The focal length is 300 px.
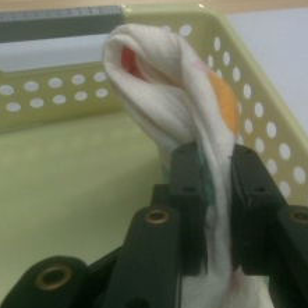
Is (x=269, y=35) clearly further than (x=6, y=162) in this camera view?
Yes

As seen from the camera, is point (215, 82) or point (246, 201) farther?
point (215, 82)

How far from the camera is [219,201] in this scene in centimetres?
8.9

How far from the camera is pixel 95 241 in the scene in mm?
192

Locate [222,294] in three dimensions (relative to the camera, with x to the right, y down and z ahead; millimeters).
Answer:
(19, 40, 84)

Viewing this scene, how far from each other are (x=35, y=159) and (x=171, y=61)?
0.143m

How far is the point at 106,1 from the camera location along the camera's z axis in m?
0.354

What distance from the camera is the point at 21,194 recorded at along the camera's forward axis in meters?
0.204

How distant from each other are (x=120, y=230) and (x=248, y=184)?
13.4cm

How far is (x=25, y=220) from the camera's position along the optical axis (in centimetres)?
19.5

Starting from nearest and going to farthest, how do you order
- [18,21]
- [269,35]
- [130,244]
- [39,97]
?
[130,244] → [18,21] → [39,97] → [269,35]

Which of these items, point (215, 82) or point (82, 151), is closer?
point (215, 82)

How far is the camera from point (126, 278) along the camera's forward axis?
0.178 feet

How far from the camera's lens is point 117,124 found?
0.238 metres

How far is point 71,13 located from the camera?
0.178 m

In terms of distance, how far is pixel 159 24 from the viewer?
19.5 cm

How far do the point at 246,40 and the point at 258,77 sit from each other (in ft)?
0.571

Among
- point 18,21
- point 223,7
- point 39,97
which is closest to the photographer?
point 18,21

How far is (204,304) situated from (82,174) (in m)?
0.147

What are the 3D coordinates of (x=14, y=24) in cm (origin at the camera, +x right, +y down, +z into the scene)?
(-7.5, -7.0, 17.0)

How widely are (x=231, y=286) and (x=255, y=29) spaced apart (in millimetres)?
316

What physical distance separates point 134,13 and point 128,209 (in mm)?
125

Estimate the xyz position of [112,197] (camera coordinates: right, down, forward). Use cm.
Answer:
(-2.8, 2.9, 20.8)
